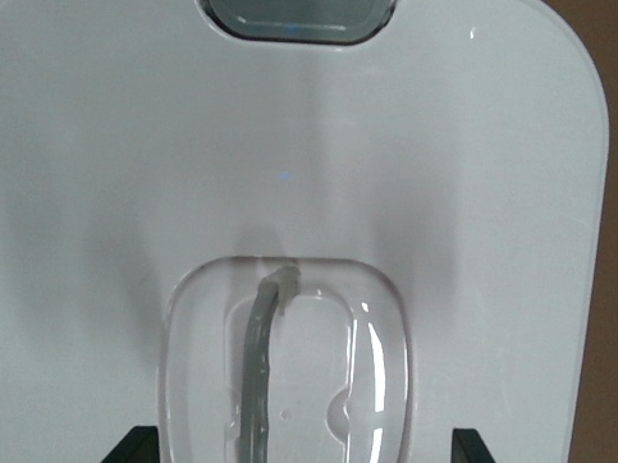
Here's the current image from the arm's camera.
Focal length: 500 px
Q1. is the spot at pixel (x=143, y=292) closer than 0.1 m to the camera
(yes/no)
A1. no

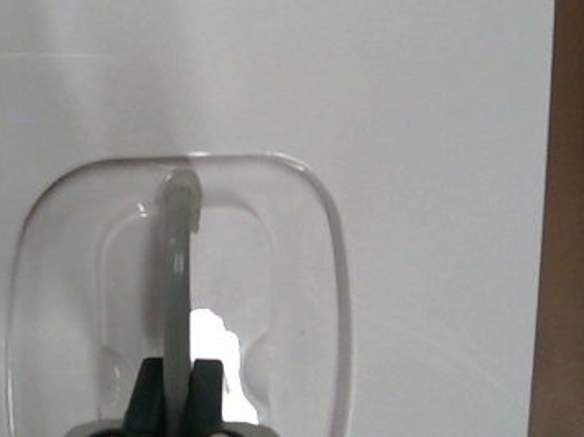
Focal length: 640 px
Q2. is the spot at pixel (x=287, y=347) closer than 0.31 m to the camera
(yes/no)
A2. yes

